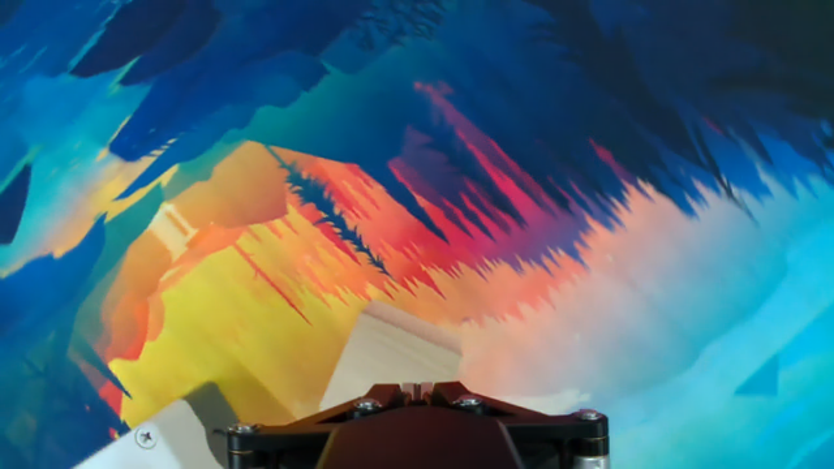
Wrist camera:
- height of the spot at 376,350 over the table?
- 0.056 m
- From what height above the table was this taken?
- 0.368 m
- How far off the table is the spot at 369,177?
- 0.000 m
